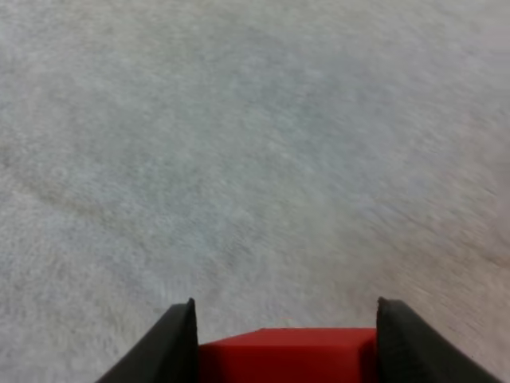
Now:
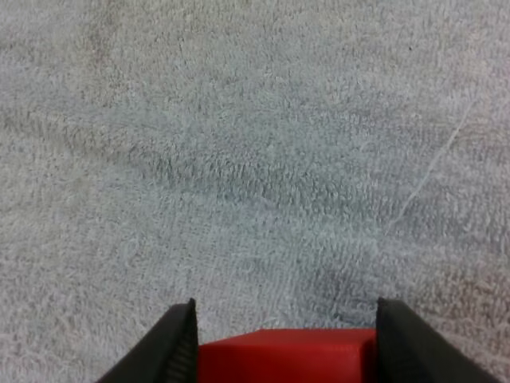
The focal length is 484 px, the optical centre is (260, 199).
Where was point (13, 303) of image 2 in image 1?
out of view
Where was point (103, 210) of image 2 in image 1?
out of view
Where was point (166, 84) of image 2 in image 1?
hidden
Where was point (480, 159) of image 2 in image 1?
out of view
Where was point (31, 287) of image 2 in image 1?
out of view
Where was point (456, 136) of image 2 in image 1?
out of view
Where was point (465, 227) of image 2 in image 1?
out of view
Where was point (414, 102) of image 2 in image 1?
out of view
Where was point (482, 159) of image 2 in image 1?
out of view
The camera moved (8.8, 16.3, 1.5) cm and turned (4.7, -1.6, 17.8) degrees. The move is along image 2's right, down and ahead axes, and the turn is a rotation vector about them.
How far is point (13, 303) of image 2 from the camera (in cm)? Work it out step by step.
In image 1: out of view, so can't triangulate
Depth ≈ 23.3 cm
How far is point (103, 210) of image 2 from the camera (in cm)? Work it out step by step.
In image 1: out of view, so can't triangulate
Depth ≈ 23.2 cm
